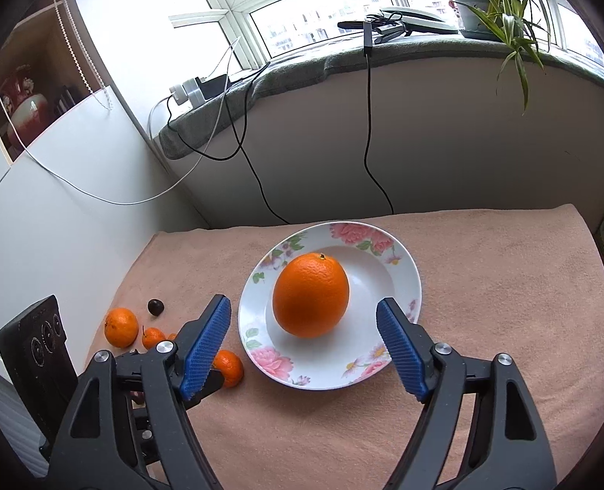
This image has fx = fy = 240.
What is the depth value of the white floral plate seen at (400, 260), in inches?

8.3 inches, roughly.

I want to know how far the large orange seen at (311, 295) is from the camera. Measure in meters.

Depth: 0.178 meters.

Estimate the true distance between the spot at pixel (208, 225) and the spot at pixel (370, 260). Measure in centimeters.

Just about 57.0 centimeters.

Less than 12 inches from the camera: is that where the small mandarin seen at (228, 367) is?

Yes.

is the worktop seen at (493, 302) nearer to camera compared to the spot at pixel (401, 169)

Yes.

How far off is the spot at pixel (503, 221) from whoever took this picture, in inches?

Looks like 8.2 inches.

